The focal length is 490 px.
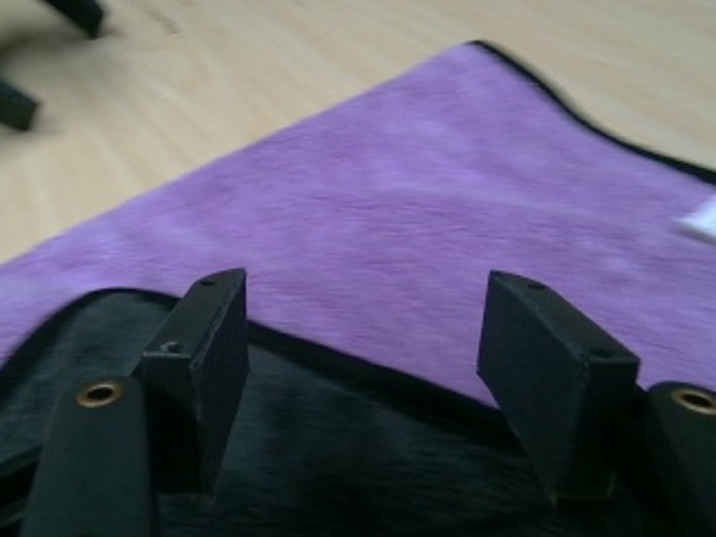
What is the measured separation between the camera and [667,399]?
66mm

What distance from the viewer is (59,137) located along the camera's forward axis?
243mm

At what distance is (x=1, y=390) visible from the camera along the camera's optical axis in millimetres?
141

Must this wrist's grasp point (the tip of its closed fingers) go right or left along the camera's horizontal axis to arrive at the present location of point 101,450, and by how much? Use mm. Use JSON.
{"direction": "left", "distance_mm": 28}

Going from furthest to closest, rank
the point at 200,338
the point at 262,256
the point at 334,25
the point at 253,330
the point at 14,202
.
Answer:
the point at 334,25
the point at 14,202
the point at 262,256
the point at 253,330
the point at 200,338

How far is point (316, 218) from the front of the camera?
189mm

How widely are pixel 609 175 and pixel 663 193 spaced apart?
20mm

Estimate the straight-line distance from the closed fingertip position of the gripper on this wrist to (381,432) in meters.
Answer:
0.041

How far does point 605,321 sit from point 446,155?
0.296 feet

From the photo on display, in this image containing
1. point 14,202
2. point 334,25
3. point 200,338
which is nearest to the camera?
point 200,338

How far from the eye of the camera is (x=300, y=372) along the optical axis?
14.2 cm

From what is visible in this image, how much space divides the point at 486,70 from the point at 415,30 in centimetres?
8.1

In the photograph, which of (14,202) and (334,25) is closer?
(14,202)

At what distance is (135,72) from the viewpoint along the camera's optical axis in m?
0.276

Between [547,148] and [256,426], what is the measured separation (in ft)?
0.540

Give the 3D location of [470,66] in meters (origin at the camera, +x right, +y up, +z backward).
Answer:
(0.053, 0.096, -0.236)

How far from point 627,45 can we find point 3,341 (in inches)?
12.87

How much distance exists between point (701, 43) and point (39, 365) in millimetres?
347

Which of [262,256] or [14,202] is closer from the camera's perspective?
[262,256]

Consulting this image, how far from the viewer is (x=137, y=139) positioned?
239mm

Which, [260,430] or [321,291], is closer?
[260,430]

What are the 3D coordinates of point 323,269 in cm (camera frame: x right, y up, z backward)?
(-1.3, 0.0, -17.5)

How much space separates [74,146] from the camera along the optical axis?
0.238 metres

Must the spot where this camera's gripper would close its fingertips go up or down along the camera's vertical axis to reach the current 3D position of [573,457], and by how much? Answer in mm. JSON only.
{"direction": "down", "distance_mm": 19}

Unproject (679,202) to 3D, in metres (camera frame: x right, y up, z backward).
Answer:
(0.119, 0.025, -0.191)

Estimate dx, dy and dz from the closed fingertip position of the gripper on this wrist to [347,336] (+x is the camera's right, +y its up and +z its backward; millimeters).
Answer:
(-3, -14, -46)

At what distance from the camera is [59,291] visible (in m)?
0.166
